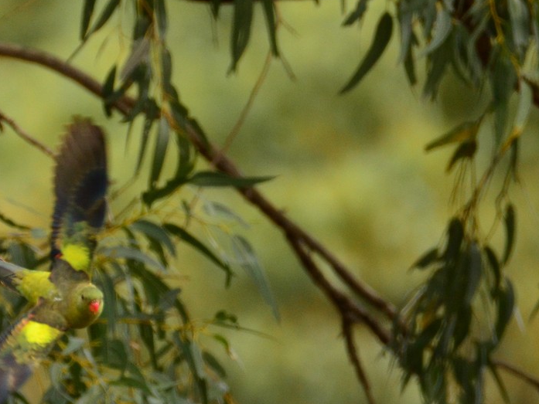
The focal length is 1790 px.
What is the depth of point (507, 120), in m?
2.518
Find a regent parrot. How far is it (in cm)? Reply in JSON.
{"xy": [41, 289], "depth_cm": 204.2}
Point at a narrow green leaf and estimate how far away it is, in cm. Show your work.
Pixel: (226, 179)
Endpoints: (188, 179), (273, 178)
Size in pixels = sqrt((273 - 188)^2 + (179 - 178)^2) = 85 px
Physical size: about 11.7 cm
Distance from the camera = focal length * physical size / size in pixels = 1790 * 11.7 / 85 = 246.4 cm
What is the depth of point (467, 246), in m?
2.725
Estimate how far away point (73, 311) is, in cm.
198.9
